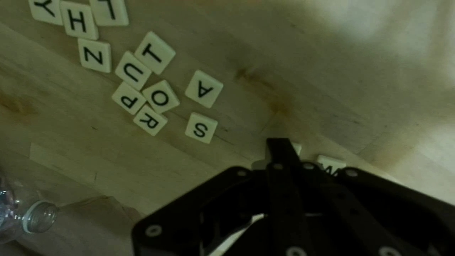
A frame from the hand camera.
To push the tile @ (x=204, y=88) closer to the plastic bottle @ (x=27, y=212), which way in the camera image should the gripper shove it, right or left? Left
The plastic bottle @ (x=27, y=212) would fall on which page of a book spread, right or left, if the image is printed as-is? Left
